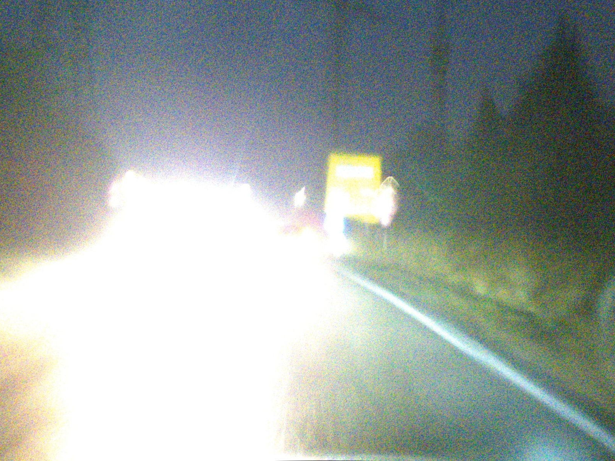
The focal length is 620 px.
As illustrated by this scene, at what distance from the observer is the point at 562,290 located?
13875mm

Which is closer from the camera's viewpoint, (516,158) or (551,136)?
(551,136)

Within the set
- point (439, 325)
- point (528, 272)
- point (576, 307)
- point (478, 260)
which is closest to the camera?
point (439, 325)

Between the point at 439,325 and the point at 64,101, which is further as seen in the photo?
the point at 64,101

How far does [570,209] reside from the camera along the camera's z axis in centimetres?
1790

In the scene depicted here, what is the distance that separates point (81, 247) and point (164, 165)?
533 cm

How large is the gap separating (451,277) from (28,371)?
14.3m

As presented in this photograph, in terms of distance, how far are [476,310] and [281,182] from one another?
29.9 m

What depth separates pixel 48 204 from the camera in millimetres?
31325

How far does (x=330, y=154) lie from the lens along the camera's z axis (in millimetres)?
40676

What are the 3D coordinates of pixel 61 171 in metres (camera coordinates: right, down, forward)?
(-12.35, -2.85, 31.53)

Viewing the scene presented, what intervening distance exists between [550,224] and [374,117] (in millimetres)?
22203

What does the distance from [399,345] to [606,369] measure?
2424 mm

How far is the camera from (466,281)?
57.9ft

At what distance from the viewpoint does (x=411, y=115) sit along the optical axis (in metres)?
40.1

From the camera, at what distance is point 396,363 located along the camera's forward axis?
6976 mm

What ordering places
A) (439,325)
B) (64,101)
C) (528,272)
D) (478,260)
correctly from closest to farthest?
(439,325)
(528,272)
(478,260)
(64,101)

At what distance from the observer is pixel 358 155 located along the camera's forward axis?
4084cm

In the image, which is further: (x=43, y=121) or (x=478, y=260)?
(x=43, y=121)

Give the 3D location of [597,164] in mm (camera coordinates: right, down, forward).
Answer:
(7498, -1626, 15870)

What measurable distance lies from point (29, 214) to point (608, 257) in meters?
22.8

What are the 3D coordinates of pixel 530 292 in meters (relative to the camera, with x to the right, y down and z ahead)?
(5.36, 1.43, 14.77)

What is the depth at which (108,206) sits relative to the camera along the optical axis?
98.2 ft
